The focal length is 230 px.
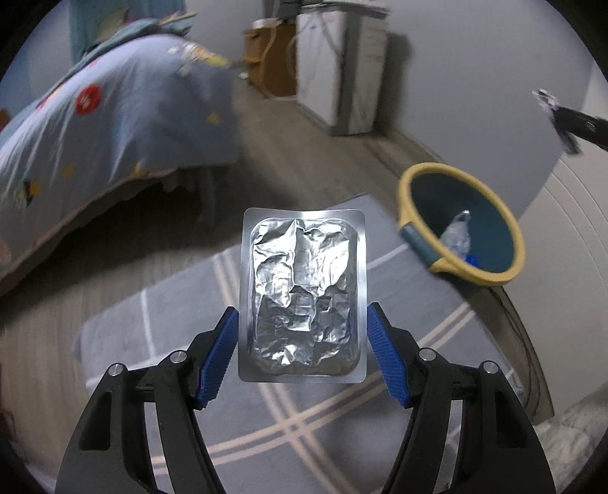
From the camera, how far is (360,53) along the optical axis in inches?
24.94

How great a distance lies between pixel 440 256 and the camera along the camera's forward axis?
0.264 m

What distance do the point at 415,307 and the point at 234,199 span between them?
0.602 metres

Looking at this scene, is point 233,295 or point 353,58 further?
point 353,58

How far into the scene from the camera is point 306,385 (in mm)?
212

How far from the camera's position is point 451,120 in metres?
0.622

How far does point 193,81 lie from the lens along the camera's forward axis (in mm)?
361

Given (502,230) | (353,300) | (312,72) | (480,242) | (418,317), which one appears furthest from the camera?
(312,72)

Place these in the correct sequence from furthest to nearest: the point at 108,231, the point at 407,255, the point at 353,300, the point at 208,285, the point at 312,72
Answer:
the point at 312,72
the point at 108,231
the point at 407,255
the point at 208,285
the point at 353,300

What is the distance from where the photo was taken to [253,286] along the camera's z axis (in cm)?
11.8

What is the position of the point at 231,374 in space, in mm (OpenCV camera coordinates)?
(-77, 130, 213)

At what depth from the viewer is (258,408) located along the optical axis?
0.195 metres

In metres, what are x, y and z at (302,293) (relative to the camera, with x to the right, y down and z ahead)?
(-0.001, 0.020, 0.112)

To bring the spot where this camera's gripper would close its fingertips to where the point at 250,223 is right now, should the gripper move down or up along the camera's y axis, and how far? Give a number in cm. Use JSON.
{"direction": "up", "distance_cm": 5.1}

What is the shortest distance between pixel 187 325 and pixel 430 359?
25.8 centimetres

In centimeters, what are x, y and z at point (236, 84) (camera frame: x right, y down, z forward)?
(-56.6, -139.4, 153.9)

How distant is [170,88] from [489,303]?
947 mm

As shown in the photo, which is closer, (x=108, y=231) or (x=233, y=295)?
(x=233, y=295)

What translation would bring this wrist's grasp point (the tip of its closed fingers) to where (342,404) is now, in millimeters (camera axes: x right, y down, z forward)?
(39, 121, 69)

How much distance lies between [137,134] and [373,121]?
958 mm

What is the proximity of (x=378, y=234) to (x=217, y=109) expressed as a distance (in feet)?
1.406

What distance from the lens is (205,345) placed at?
78mm

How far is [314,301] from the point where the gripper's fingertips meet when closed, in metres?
0.022

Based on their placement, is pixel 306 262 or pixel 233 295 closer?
pixel 306 262

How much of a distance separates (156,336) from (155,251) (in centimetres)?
43.6

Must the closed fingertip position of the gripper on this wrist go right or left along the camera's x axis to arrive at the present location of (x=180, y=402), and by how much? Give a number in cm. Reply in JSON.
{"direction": "left", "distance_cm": 3.5}

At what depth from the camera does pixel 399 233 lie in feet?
1.042
